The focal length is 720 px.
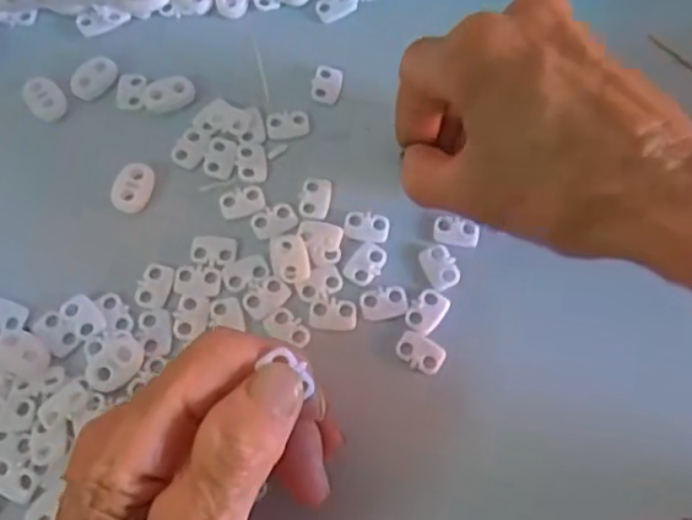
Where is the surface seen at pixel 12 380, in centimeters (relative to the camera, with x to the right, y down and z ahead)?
(-12.2, 4.4, 26.5)

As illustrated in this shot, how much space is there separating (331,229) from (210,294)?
0.055 m

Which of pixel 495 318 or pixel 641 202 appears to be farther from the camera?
pixel 495 318

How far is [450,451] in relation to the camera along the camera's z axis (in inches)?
10.53

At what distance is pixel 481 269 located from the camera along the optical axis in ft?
0.941

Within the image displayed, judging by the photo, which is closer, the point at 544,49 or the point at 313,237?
the point at 544,49

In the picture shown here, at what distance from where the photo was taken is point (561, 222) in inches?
8.40

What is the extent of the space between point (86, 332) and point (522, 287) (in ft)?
0.548

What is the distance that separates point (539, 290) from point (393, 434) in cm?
7.8

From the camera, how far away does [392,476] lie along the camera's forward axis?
0.870ft

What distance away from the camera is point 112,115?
0.313m

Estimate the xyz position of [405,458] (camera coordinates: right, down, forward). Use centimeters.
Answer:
(2.2, 7.3, 26.7)

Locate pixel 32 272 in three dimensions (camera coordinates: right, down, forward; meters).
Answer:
(-0.123, 0.005, 0.285)

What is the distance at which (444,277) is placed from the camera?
288 millimetres

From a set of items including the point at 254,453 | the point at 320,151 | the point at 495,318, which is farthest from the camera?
the point at 320,151

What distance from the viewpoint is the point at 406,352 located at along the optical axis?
0.277 metres

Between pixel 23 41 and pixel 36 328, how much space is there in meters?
0.138

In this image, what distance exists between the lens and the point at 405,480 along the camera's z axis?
26.5 cm

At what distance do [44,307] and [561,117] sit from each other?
0.202m

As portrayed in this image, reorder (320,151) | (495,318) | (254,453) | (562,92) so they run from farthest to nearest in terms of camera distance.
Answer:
(320,151) → (495,318) → (562,92) → (254,453)

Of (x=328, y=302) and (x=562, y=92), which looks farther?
(x=328, y=302)

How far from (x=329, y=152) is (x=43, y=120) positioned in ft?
0.403

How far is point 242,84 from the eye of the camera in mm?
323
